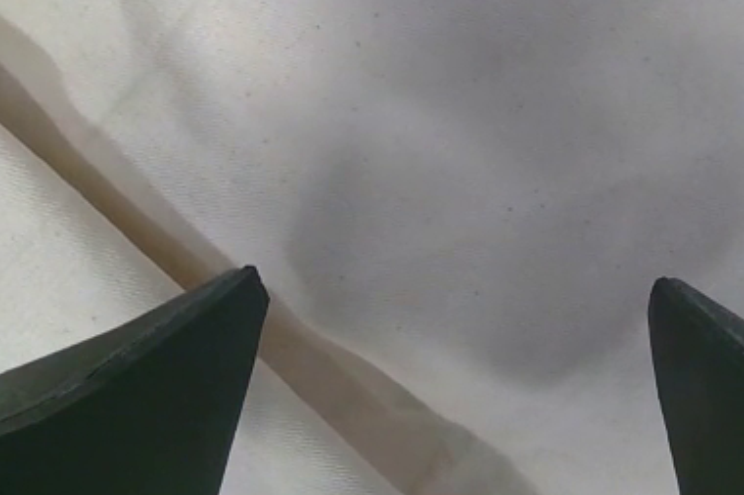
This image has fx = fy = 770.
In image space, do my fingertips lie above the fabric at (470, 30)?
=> No.
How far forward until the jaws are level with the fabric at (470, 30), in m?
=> 0.045 m.
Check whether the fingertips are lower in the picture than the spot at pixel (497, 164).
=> Yes.
